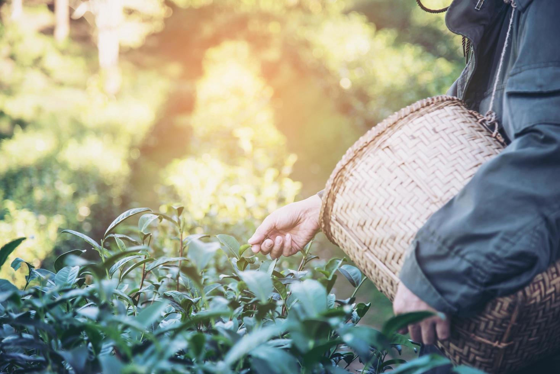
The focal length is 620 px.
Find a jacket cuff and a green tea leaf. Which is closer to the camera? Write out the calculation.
Jacket cuff: pixel (422, 282), depth ≈ 107.5 cm
Green tea leaf: pixel (250, 343), depth ≈ 87.6 cm
Comparison: 87.6 < 107.5
Answer: green tea leaf
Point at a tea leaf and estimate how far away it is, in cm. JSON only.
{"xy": [404, 321], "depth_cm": 97.8}
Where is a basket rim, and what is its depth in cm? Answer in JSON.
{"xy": [373, 137], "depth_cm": 121.4}
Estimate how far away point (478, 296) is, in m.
1.05
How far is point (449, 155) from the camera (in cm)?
115.5
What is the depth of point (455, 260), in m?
1.07
